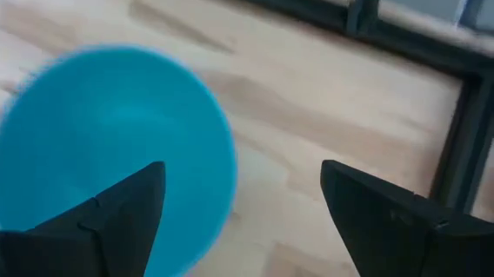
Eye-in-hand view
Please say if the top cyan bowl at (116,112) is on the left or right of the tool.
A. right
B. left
B
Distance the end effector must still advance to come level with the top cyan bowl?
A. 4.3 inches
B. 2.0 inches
A
